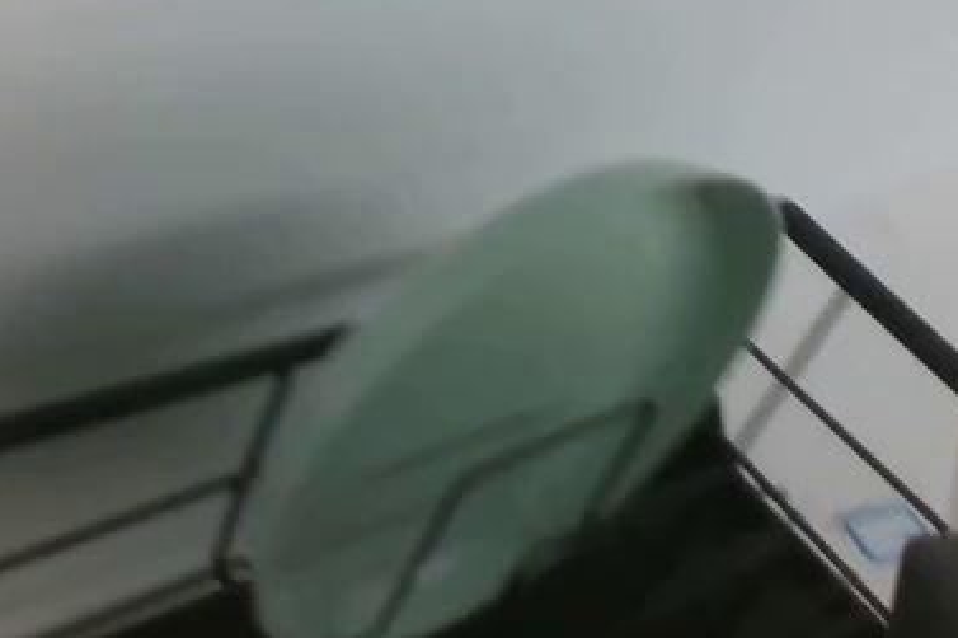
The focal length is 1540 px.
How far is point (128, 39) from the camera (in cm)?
38.3
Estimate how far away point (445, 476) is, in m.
0.459
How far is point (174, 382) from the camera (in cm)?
48.0
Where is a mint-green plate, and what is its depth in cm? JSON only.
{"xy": [509, 410], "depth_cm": 46.3}
